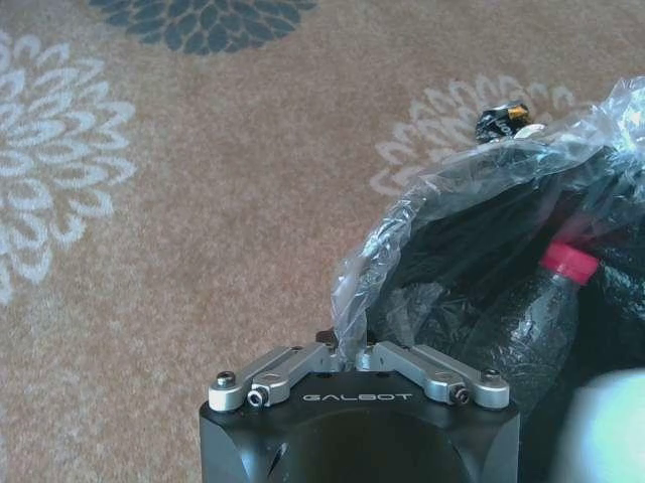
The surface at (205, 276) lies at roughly 44.3 cm from the camera.
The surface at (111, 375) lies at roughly 39.1 cm from the camera.
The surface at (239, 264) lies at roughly 45.4 cm from the camera.
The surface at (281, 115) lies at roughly 54.9 cm from the camera.
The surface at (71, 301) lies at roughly 41.7 cm from the camera.
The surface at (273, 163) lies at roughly 51.4 cm from the camera.
